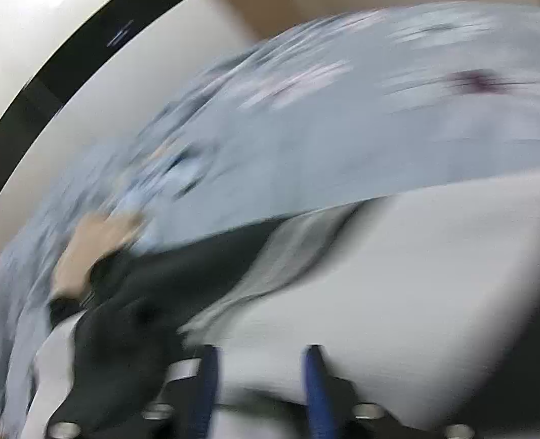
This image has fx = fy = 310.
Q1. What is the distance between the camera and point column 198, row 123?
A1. 732 mm

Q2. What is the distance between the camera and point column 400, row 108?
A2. 283 mm

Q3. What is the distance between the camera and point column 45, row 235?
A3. 738 mm

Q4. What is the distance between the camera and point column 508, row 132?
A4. 189 mm

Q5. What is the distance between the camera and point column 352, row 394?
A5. 81 mm

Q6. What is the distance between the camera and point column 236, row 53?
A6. 997 mm

